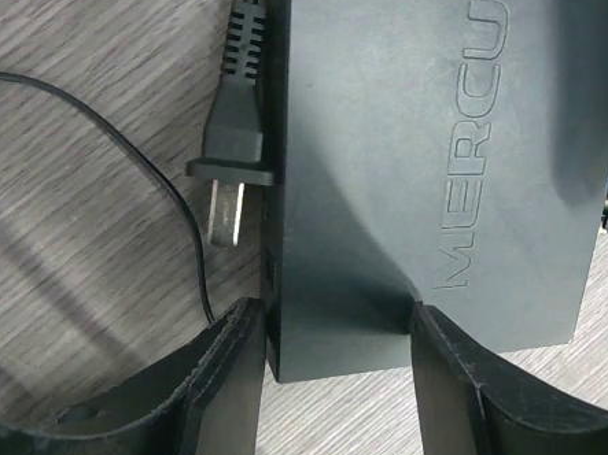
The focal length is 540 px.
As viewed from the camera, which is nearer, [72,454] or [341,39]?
[72,454]

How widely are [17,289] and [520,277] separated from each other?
0.14 m

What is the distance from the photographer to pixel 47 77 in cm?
13.1

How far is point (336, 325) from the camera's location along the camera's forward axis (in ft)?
0.47

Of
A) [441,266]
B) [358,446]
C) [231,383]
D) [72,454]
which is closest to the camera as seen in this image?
[72,454]

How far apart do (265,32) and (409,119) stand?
41 millimetres

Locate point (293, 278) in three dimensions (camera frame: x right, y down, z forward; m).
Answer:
(-0.003, 0.013, 0.136)

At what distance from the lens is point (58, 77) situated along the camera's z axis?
5.18 inches

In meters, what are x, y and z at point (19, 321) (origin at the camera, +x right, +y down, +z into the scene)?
(-0.075, 0.025, 0.147)

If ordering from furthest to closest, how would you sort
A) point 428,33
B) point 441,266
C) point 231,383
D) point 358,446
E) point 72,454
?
point 358,446 → point 441,266 → point 428,33 → point 231,383 → point 72,454

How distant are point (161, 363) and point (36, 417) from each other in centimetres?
8.1

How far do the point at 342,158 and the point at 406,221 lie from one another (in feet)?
0.08

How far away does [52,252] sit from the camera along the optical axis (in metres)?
0.14

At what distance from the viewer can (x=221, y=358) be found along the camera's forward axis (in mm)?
101

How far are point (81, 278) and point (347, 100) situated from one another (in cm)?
8.4

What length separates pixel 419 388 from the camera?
12.7cm

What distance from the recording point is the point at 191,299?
0.517 feet

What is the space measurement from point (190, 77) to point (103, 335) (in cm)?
7.5

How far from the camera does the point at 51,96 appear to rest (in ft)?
0.43

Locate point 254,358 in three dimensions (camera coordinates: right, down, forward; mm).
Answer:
(-12, 31, 129)

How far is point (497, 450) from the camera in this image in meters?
0.06

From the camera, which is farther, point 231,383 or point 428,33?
point 428,33
